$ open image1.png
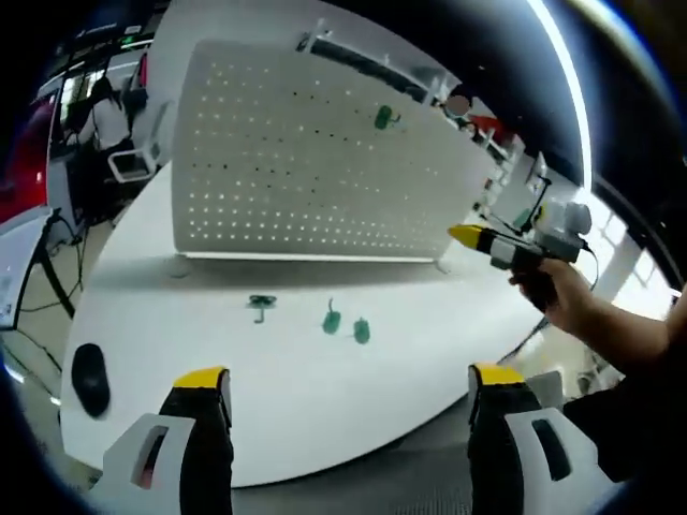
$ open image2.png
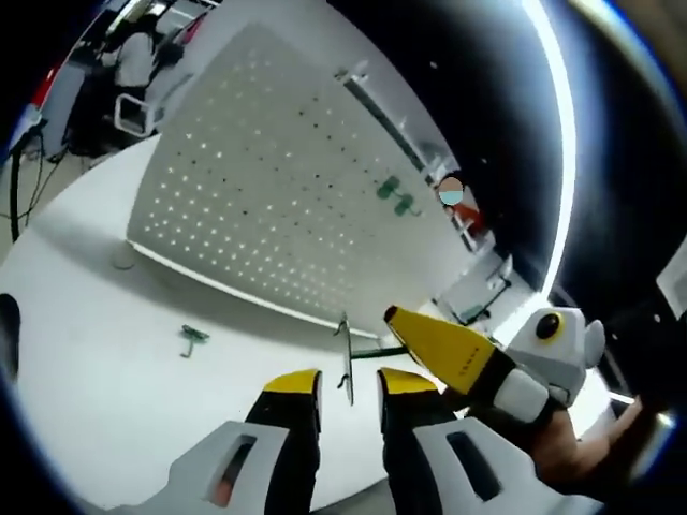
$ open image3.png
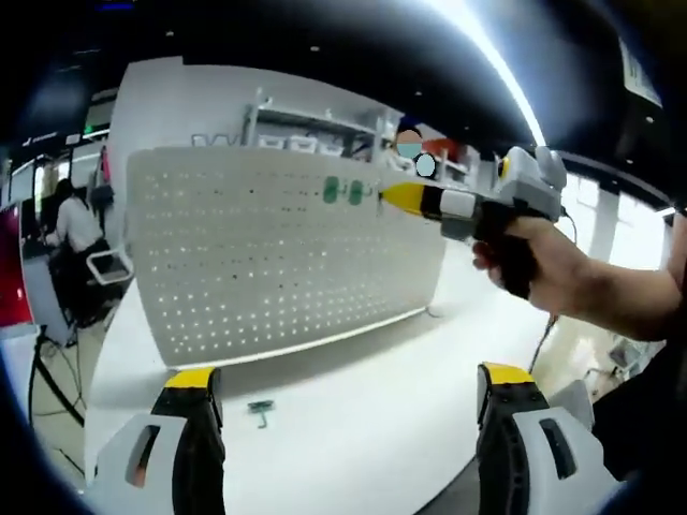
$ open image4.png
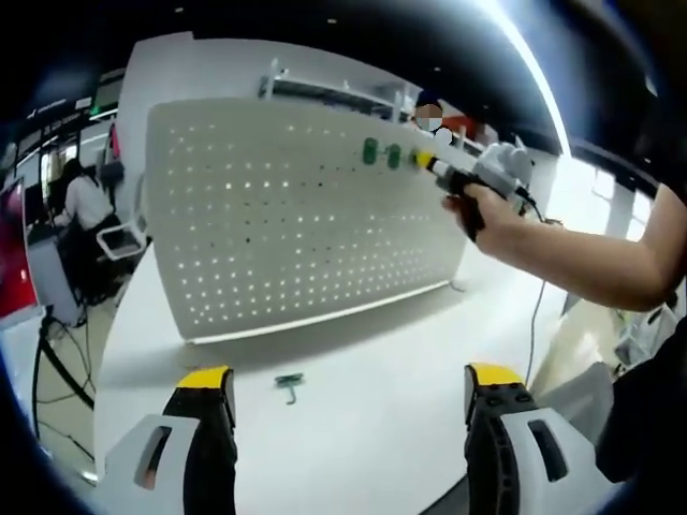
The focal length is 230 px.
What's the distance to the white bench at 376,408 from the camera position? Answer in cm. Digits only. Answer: 27.7
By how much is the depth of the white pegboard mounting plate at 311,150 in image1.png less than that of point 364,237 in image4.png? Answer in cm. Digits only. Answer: 7.0
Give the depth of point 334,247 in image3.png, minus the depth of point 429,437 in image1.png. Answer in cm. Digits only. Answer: 15.3
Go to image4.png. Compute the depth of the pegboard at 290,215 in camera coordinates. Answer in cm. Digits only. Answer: 31.1
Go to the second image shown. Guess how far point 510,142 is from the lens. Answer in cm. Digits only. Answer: 197.3
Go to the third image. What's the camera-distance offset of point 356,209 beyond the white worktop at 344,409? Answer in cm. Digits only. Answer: 8.6
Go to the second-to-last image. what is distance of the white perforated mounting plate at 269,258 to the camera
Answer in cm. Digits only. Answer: 34.4
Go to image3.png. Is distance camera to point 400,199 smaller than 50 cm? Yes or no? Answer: Yes
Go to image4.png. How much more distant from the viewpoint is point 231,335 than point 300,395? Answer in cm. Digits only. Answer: 7.4
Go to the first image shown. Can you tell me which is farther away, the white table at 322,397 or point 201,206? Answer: point 201,206
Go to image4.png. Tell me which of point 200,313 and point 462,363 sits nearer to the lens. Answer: point 200,313
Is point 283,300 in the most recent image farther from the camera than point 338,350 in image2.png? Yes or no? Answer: No
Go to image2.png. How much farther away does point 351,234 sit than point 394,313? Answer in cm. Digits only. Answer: 29.4
